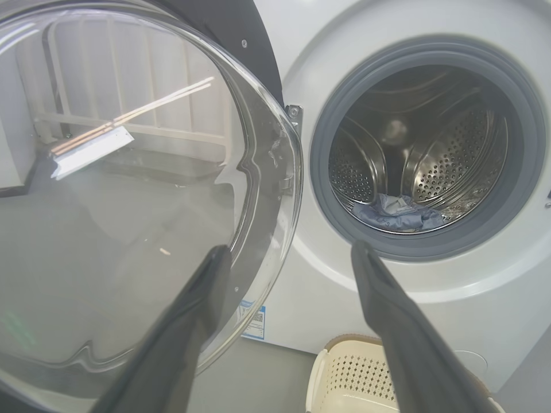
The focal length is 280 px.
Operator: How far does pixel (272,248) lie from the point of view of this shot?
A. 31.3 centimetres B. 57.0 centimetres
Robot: A. 31.3 centimetres
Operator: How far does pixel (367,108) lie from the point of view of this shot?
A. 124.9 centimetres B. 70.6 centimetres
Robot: B. 70.6 centimetres
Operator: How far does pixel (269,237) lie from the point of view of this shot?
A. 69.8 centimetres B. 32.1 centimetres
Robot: B. 32.1 centimetres
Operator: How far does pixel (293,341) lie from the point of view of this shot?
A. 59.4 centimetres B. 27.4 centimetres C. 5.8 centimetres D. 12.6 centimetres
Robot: A. 59.4 centimetres
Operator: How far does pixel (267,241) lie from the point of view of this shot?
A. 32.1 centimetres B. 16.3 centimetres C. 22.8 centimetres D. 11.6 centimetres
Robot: A. 32.1 centimetres
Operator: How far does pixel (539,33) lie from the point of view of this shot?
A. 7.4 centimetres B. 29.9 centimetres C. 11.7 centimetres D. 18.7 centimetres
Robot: B. 29.9 centimetres
